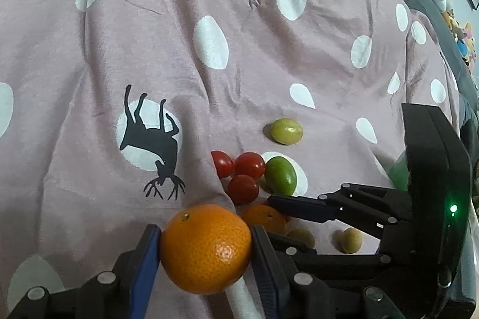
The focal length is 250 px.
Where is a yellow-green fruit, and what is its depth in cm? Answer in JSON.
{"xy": [350, 237], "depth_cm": 21.9}
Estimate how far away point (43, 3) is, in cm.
18.8
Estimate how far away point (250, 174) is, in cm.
24.3
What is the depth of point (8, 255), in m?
0.132
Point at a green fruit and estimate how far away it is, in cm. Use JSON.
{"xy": [279, 170], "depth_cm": 24.3}
